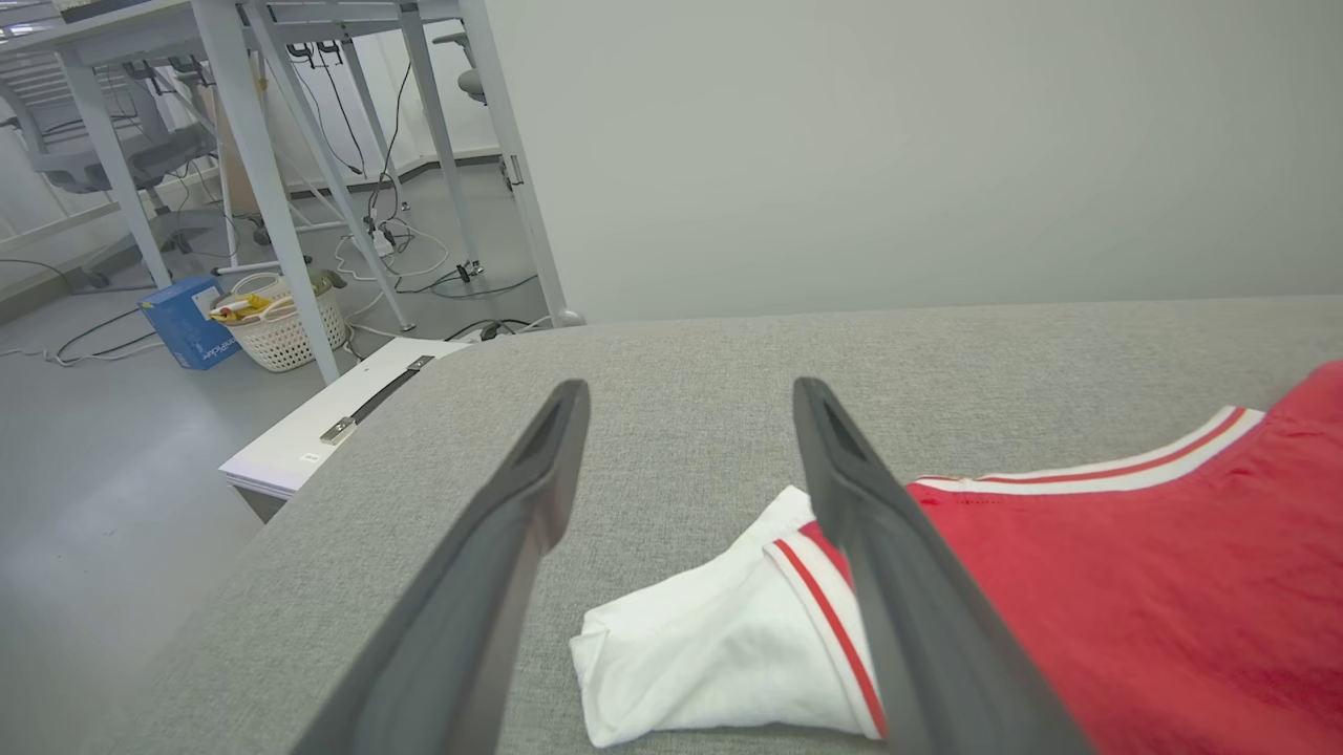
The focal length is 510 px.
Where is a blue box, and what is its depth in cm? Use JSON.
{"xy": [183, 321], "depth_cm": 122.7}
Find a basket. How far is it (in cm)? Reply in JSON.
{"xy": [277, 325], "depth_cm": 114.5}
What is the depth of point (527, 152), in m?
0.608
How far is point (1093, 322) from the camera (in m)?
0.346
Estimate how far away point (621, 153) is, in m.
0.586
